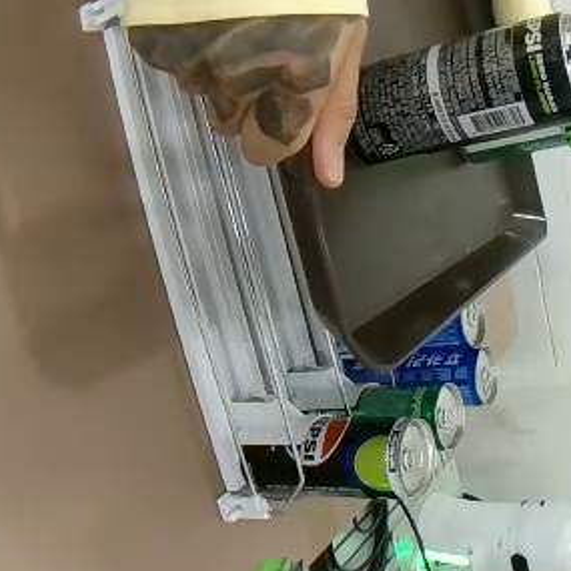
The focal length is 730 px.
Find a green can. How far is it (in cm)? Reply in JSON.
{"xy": [435, 403], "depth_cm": 52.3}
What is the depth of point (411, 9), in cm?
53.6
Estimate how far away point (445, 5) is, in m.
0.590
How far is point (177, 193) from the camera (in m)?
0.493
